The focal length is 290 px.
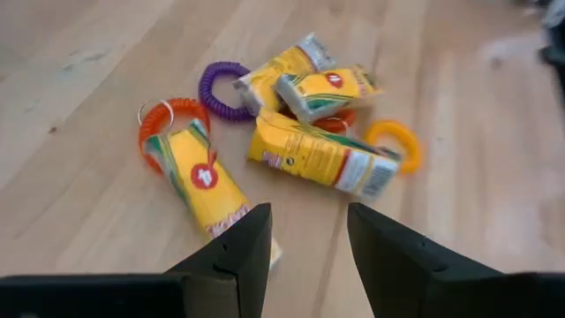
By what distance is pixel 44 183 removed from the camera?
0.509ft

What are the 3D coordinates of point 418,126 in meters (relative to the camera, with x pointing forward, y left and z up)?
(0.253, -0.118, 0.031)

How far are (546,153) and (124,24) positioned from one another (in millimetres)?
406

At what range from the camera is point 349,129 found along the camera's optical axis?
224 millimetres

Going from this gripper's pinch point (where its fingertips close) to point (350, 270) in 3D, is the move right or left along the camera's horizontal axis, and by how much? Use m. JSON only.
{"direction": "right", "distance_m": 0.031}

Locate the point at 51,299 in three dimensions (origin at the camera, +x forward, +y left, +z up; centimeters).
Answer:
(3.5, 2.9, -1.7)

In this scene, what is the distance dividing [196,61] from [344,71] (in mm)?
113

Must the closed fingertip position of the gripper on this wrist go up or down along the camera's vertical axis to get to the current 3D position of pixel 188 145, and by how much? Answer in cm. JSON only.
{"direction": "up", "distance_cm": 2.8}

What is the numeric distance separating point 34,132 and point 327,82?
0.592ft

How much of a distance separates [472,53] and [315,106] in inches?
10.55

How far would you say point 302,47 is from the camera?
22.6cm

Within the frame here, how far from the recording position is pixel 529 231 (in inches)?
9.20

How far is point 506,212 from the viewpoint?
23.7 cm

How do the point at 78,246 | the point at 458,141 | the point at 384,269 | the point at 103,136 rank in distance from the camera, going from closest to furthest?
the point at 384,269
the point at 78,246
the point at 103,136
the point at 458,141

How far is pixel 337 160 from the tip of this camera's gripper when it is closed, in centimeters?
7.1

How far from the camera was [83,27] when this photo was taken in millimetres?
204

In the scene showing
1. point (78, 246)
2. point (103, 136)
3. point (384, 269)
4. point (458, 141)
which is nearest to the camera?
point (384, 269)

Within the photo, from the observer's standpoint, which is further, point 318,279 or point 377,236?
point 318,279

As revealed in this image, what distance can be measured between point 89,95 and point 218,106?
8.2cm

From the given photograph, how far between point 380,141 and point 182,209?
0.519 ft

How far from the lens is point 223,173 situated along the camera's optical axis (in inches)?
6.18

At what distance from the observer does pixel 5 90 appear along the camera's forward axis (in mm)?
170

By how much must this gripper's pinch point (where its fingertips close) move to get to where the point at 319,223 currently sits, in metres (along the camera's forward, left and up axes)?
(0.079, -0.012, -0.021)

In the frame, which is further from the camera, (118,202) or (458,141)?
(458,141)

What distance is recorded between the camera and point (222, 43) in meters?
0.234

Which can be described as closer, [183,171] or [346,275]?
[183,171]

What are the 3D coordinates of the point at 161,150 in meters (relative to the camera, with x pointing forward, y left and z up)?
(0.149, 0.065, 0.006)
